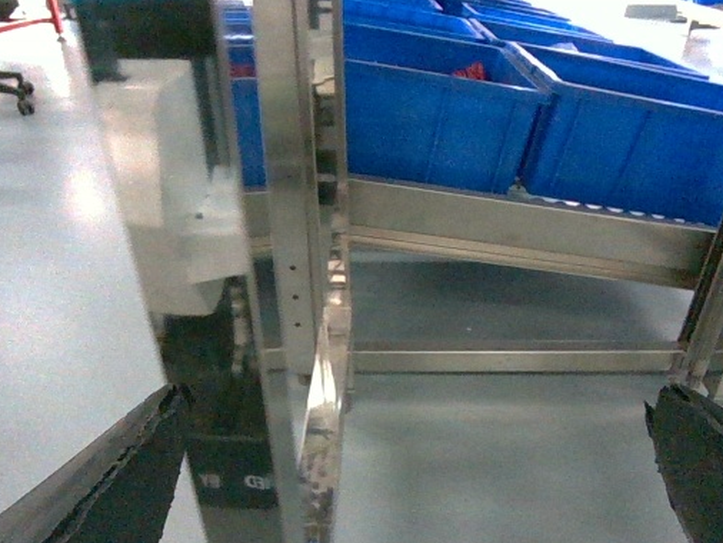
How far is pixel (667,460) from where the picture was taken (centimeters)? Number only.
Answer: 9.5
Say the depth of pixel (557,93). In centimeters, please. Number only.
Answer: 79.4
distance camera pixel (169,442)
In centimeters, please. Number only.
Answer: 9.4
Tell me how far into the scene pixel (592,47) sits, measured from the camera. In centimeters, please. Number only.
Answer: 145.0
